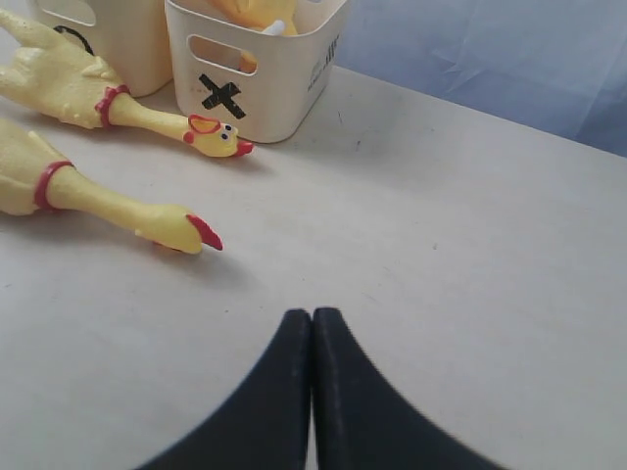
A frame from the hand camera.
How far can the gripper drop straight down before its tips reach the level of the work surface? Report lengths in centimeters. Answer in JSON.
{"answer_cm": 25.2}
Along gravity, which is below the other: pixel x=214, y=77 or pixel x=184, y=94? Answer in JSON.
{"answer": "pixel x=184, y=94"}
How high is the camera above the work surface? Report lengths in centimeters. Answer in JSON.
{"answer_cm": 35.7}
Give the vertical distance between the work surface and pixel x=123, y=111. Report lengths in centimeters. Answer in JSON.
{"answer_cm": 3.8}
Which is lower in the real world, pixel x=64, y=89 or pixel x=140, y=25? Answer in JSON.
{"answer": "pixel x=64, y=89"}
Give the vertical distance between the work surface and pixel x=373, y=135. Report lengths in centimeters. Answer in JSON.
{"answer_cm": 0.0}
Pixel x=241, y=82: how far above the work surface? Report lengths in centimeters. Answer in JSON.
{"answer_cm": 8.3}
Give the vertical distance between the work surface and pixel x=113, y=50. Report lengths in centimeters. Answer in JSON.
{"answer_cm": 7.1}
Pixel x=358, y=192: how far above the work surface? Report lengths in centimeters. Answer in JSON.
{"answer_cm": 0.0}
